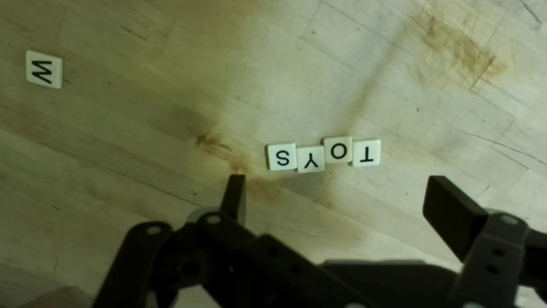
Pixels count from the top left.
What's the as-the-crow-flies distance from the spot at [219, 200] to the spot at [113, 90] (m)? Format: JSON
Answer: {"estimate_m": 0.101}
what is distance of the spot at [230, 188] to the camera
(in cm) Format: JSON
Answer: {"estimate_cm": 14.0}
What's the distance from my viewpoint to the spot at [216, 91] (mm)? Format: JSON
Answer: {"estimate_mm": 208}
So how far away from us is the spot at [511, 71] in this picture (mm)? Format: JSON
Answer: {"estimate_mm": 205}
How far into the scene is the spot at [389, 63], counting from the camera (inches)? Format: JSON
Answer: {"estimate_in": 8.0}
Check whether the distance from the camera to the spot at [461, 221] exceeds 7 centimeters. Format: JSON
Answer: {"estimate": true}
